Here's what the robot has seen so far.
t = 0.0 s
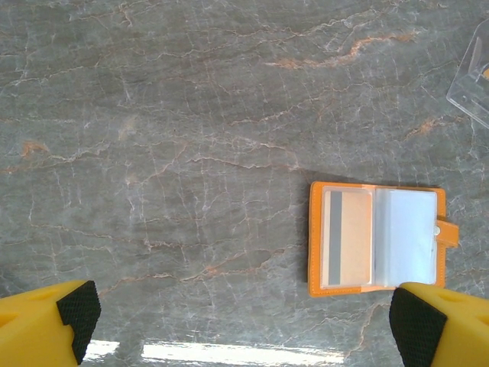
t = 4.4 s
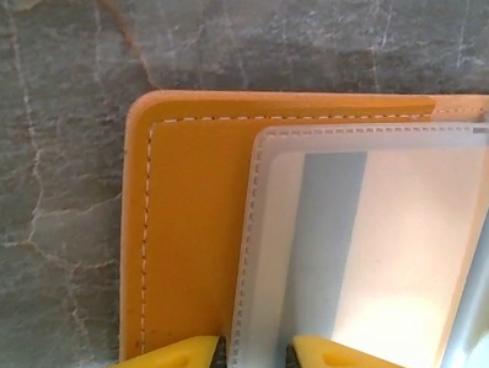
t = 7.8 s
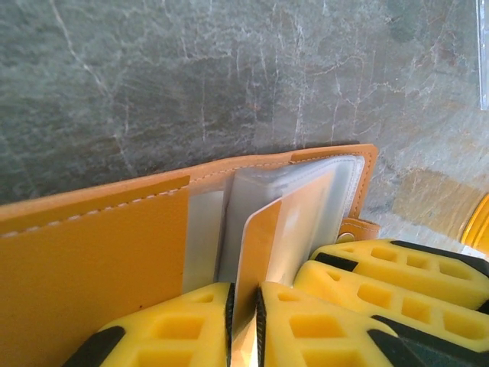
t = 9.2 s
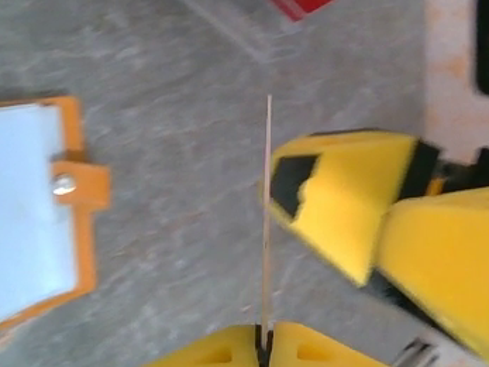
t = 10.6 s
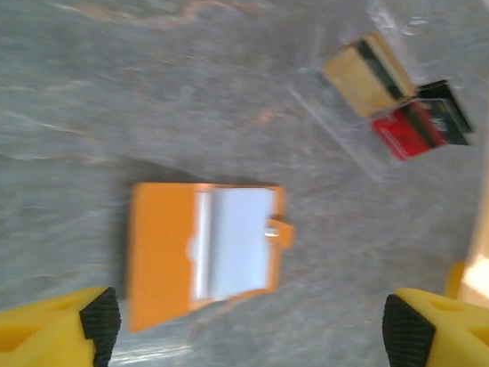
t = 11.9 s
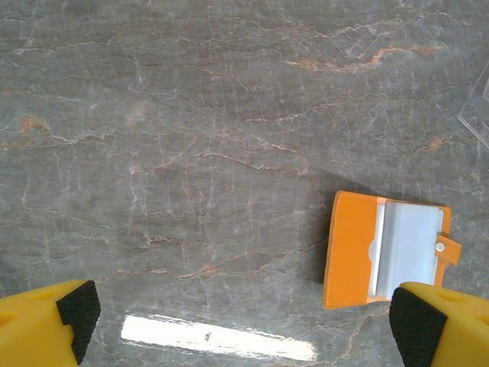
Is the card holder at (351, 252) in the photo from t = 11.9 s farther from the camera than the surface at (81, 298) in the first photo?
Yes
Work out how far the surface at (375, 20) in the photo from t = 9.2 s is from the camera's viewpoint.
56.6 cm
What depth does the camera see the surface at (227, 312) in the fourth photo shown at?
40.5 cm
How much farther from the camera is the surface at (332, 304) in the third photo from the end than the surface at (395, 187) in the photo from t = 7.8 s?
34.5 cm
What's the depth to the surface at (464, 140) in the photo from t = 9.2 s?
71.6 cm
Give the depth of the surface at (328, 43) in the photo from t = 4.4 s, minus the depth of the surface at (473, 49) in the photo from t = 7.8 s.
-9.0 cm
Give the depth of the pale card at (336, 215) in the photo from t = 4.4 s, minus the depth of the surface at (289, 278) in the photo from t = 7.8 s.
-2.4 cm
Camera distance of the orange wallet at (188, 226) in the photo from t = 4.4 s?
8.2 cm
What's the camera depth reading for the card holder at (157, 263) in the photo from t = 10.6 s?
25.4 cm
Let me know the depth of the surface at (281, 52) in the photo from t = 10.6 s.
34.1 cm
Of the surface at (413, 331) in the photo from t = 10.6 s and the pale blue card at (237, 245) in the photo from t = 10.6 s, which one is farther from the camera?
The pale blue card at (237, 245) in the photo from t = 10.6 s
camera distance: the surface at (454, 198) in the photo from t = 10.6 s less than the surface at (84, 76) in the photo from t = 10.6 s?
No
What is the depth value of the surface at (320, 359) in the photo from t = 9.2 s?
8.0 cm
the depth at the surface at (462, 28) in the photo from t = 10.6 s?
58.1 cm
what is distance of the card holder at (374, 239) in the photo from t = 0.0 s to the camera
29.0 cm
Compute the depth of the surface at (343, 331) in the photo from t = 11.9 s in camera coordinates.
29.5 cm
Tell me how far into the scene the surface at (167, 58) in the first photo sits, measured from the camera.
27.0 cm
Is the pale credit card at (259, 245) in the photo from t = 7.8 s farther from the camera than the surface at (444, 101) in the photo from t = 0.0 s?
No
